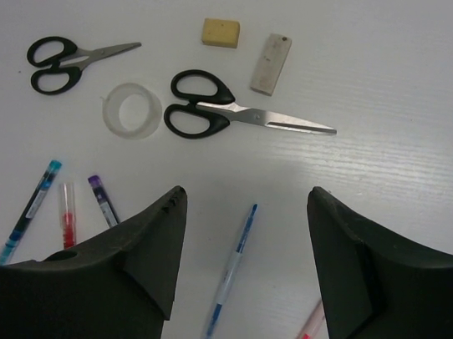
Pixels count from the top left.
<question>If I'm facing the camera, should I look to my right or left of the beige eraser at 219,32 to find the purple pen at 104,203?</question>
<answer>right</answer>
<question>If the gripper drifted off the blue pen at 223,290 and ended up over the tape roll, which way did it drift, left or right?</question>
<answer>left</answer>
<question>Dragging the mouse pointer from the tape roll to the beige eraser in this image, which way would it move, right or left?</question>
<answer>right</answer>
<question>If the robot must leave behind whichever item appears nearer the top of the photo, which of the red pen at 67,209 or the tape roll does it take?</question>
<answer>the red pen</answer>
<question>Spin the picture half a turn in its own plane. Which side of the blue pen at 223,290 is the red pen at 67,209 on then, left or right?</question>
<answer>right</answer>
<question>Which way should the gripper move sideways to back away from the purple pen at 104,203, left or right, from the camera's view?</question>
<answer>right</answer>
